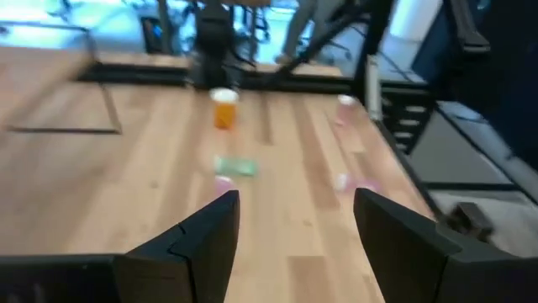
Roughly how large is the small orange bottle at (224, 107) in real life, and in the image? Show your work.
Actual size: about 7.7 cm
Endpoints: (224, 88), (224, 129)
Apparent size = 129 - 88 = 41 px
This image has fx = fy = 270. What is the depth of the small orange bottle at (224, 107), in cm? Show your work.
Depth = focal length * actual size / apparent size = 270 * 7.7 / 41 = 50.7 cm
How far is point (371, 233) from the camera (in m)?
0.091
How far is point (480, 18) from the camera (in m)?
2.413
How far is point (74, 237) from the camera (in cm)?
32.9
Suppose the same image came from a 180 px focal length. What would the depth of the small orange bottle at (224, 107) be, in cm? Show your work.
Depth = focal length * actual size / apparent size = 180 * 7.7 / 41 = 33.8 cm
